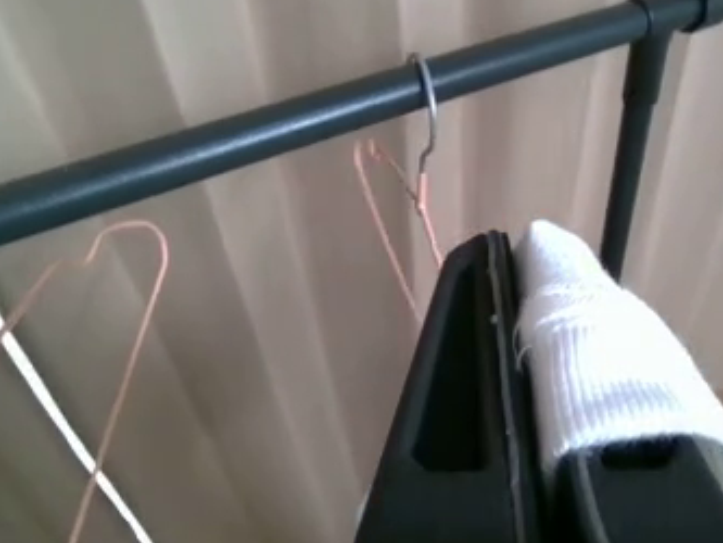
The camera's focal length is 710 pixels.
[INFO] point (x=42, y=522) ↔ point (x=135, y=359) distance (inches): 9
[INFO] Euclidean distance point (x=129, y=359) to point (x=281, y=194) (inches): 9
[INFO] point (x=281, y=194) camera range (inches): 29
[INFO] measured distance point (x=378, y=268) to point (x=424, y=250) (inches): 2
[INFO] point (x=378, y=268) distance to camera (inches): 33
